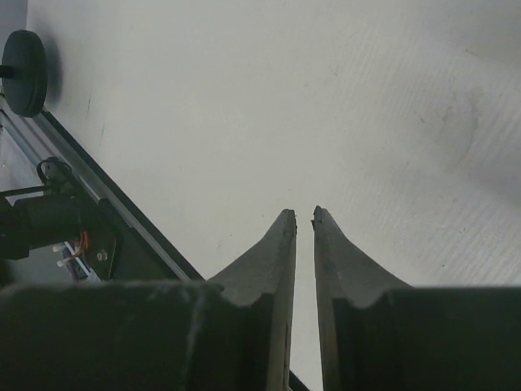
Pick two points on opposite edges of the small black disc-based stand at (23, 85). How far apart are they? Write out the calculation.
True span: about 11.1 cm
Endpoints: (23, 30), (23, 116)
Apparent span = 116 - 30 = 86 px
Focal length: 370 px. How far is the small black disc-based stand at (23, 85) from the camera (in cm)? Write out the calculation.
Depth = focal length * true span / apparent span = 370 * 11.1 / 86 = 47.8 cm
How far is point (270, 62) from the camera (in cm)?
27.9
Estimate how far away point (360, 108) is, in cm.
24.0
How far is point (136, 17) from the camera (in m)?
0.374
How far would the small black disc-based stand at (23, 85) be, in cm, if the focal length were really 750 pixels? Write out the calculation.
Depth = focal length * true span / apparent span = 750 * 11.1 / 86 = 96.8 cm
